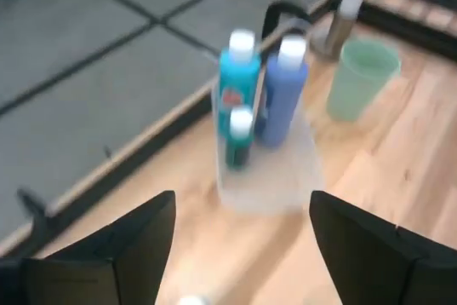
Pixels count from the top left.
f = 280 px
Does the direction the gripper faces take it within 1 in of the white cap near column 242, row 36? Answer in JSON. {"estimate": false}
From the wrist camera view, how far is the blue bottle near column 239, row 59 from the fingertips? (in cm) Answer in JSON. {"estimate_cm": 24.1}
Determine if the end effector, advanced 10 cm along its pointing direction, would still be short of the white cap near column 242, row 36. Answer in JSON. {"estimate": true}
